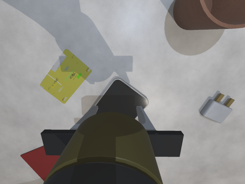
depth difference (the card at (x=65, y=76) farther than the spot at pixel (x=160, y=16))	30 mm
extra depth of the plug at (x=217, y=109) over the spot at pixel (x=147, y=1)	38 mm
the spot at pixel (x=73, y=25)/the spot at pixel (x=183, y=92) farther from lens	the spot at pixel (x=183, y=92)
